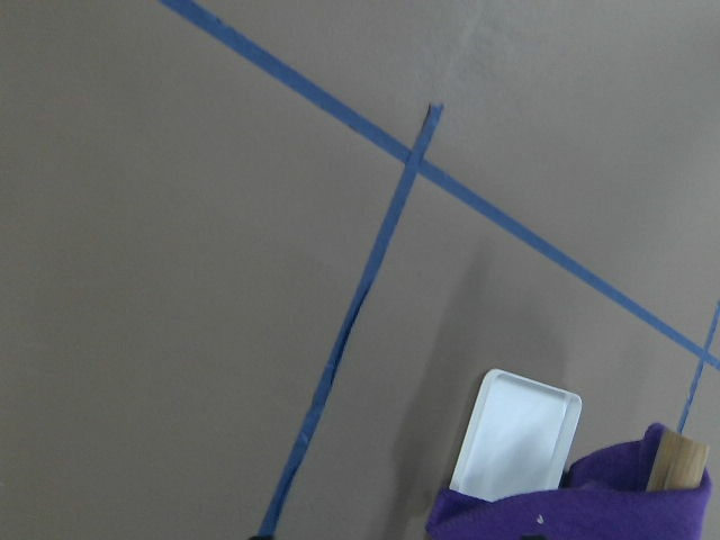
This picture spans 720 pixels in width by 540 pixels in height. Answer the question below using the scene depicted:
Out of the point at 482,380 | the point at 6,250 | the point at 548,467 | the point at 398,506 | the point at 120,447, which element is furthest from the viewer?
the point at 548,467

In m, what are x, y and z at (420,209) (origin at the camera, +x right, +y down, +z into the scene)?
(0.039, -0.042, 0.345)

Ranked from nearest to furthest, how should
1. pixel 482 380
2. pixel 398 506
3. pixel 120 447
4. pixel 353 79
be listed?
pixel 120 447 → pixel 353 79 → pixel 398 506 → pixel 482 380

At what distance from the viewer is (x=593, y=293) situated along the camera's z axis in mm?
438

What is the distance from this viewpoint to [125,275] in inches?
10.16

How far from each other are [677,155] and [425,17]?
11.85 inches

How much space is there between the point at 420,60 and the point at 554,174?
144 mm

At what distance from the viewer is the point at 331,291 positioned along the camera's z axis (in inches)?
12.43

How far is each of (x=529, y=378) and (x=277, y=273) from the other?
0.734ft

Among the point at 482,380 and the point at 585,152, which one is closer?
the point at 482,380

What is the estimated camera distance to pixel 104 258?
253 millimetres

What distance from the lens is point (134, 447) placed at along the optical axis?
0.265 metres

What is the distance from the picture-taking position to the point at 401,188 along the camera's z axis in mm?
336

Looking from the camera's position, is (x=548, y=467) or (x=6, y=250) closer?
(x=6, y=250)

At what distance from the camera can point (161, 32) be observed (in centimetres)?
25.9

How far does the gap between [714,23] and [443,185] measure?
1.235 ft

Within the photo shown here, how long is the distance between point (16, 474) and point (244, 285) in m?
0.137

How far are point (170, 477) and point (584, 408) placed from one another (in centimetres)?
33.3

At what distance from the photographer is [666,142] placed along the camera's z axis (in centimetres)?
47.7

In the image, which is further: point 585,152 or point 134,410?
point 585,152

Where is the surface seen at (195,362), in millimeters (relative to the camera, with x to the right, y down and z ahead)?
(-88, 48, 278)

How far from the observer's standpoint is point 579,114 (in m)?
0.416

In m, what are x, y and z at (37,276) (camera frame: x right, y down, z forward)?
(-0.148, 0.001, 0.240)
